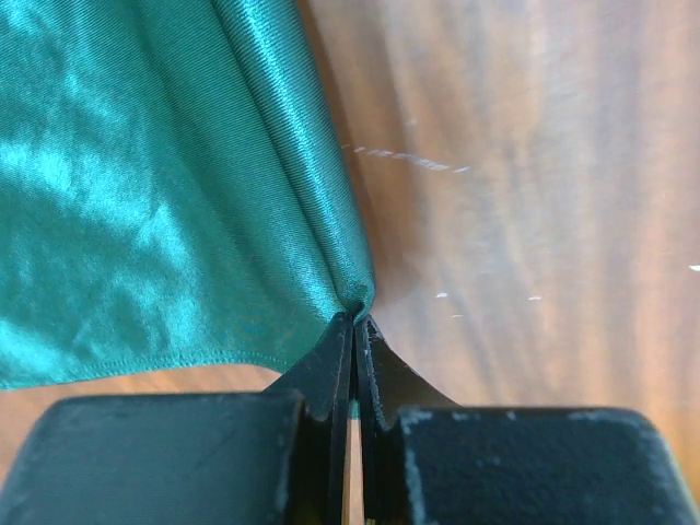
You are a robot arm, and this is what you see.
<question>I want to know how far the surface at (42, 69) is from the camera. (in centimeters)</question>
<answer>Depth: 14.8 centimeters.</answer>
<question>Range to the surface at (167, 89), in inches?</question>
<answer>It's about 5.9 inches away.</answer>
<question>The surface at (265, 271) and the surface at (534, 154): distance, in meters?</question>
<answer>~0.108 meters</answer>
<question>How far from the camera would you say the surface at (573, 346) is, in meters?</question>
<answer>Depth: 0.182 meters.</answer>
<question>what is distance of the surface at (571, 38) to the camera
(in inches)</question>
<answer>5.2 inches from the camera.</answer>
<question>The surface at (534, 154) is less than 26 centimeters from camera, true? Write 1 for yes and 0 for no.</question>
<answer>1</answer>
